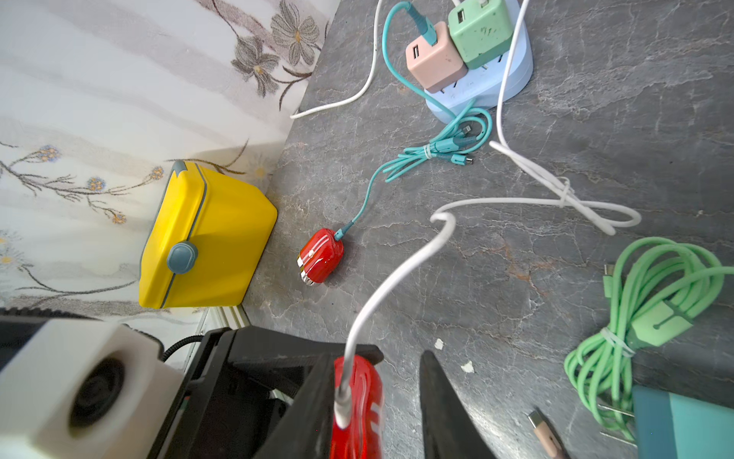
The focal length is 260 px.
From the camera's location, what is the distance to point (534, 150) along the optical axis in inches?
8.68

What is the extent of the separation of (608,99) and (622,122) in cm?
2.2

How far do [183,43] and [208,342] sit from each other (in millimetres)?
520

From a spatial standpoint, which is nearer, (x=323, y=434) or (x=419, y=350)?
(x=323, y=434)

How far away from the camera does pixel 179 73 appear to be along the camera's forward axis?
0.461 m

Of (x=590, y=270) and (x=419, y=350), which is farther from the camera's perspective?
(x=419, y=350)

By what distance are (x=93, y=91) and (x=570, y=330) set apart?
66.9cm

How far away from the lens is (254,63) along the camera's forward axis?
527mm

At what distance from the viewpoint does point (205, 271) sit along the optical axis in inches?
17.47

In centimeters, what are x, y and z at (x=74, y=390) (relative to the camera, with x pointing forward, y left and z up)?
(7.1, 8.1, -4.3)

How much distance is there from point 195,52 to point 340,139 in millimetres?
317

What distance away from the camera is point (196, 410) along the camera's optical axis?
0.122 m

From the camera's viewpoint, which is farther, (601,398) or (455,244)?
(455,244)

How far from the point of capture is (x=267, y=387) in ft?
0.497

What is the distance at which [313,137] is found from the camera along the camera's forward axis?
474 mm

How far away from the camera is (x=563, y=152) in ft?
0.675

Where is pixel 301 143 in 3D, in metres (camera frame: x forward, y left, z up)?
(0.501, 0.138, 0.143)
